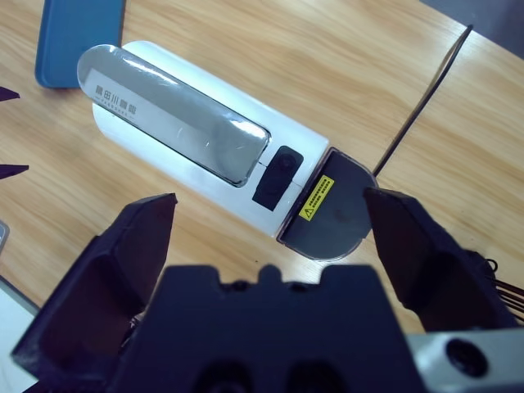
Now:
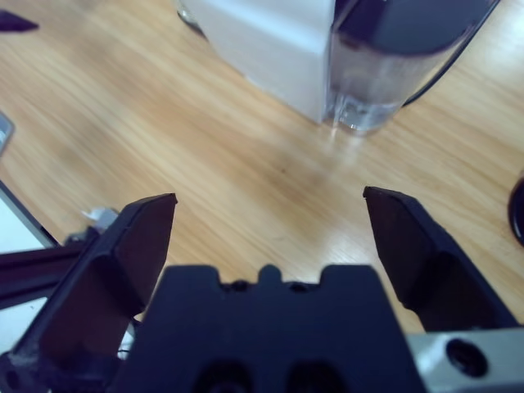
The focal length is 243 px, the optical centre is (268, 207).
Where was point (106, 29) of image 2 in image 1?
[87, 141]
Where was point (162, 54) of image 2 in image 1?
[143, 167]
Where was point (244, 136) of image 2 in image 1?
[221, 235]
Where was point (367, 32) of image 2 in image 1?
[296, 243]
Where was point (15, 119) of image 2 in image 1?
[9, 222]
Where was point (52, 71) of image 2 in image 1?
[39, 178]
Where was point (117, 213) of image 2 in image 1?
hidden
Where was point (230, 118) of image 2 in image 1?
[208, 221]
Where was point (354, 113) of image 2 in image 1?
hidden
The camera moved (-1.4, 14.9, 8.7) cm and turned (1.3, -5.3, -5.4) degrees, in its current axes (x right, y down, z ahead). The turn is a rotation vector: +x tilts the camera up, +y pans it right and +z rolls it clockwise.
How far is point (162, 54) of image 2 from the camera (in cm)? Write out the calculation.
In image 1: (143, 167)
Lens distortion: small
Without the rotation = (143, 167) rotated by (-1.3, 5.3, 5.4) degrees = (174, 164)
Shift in y = 164 - 54 = 110 px
Pixels from centre = 164 - 207 = -43 px
Depth = (focal length × move down - pixels from centre × move ahead) / shift = (243 × 14.9 - (-43) × 8.7) / 110 = (3620.7 - (-374.1)) / 110 = 3994.8 / 110 = 36.3 cm
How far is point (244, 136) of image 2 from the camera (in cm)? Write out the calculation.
In image 1: (221, 235)
Lens distortion: small
Without the rotation = (221, 235) rotated by (-1.3, 5.3, 5.4) degrees = (241, 237)
Shift in y = 237 - 136 = 101 px
Pixels from centre = 237 - 207 = 30 px
Depth = (focal length × move down - pixels from centre × move ahead) / shift = (243 × 14.9 - 30 × 8.7) / 101 = (3620.7 - 261) / 101 = 3359.7 / 101 = 33.3 cm
